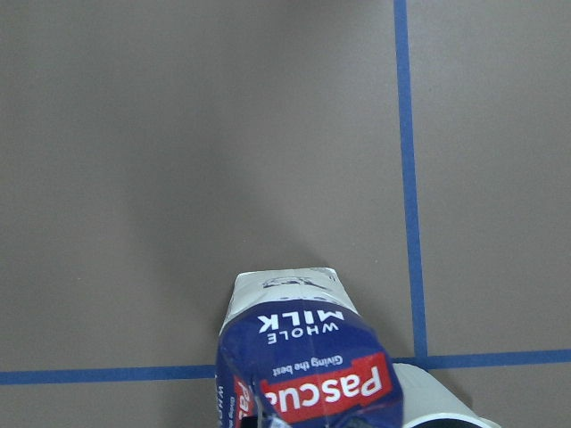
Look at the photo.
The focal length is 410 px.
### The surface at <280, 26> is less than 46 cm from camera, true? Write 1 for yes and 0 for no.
1

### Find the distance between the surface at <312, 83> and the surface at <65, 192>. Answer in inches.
I'd say 8.4 in.

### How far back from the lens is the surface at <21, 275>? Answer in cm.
Estimated at 32.2 cm.

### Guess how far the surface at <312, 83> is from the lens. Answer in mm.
It's about 329 mm away.

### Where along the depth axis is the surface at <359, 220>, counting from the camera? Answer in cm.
That's 32.4 cm.

